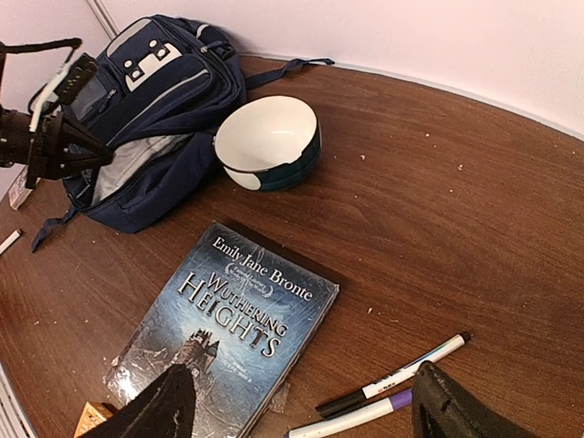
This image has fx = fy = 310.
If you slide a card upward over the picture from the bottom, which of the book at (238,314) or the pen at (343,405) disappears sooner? the pen
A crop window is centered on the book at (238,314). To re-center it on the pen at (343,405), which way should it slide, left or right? right
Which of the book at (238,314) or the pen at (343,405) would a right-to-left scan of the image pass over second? the book
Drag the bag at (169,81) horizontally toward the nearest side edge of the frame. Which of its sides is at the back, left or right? right
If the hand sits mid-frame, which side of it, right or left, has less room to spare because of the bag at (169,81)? left
